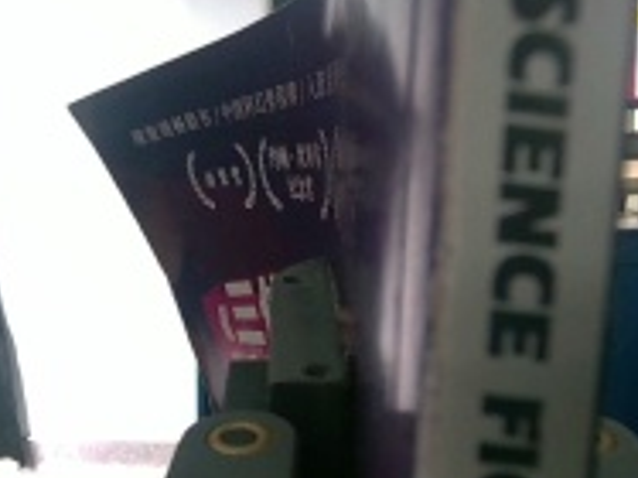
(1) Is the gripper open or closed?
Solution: It appears to be open.
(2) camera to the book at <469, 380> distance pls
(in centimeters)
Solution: 5
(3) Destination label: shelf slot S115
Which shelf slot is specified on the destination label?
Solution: The destination label specifies shelf slot S115.
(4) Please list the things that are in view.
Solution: Printed books and grey gripper parts
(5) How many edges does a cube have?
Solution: Twelve edges
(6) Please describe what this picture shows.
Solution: The picture is a blurry close-up of a dark purple printed cover with white Chinese text beside a pale spine bearing large dark English lettering, with grey gripper parts at the lower edge.
